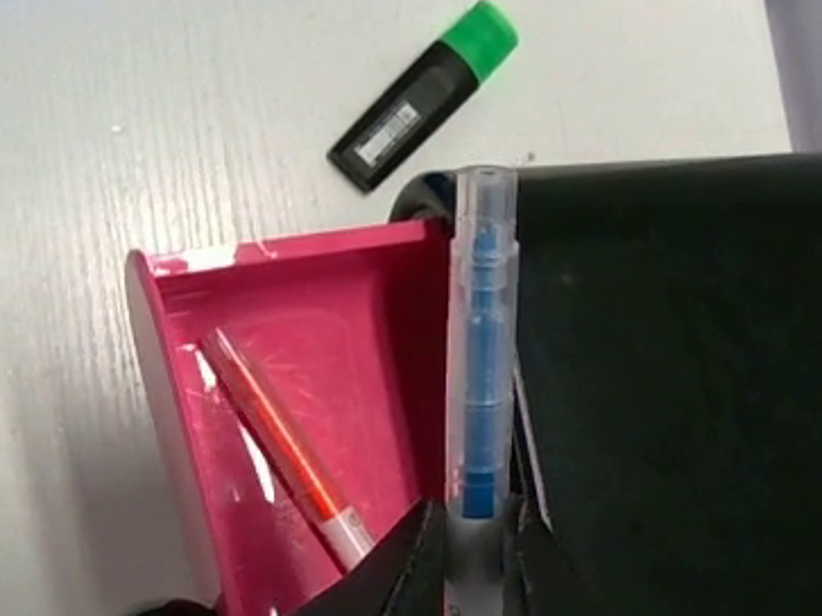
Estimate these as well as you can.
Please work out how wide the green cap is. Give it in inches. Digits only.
1.0
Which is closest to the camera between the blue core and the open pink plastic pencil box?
blue core
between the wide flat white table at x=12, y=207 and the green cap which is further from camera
green cap
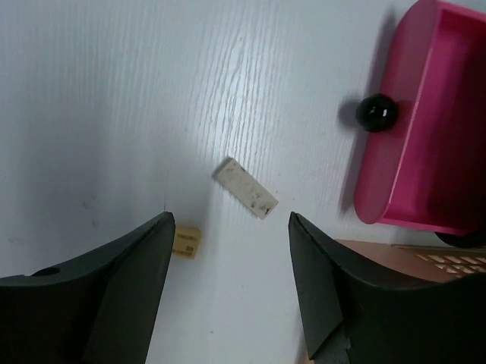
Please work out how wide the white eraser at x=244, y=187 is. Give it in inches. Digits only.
0.9
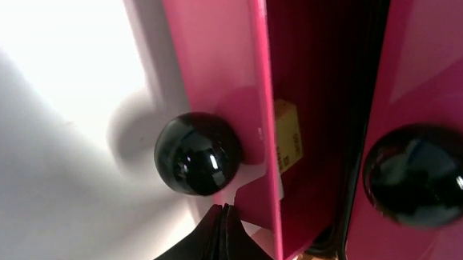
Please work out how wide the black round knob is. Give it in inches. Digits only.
1.2
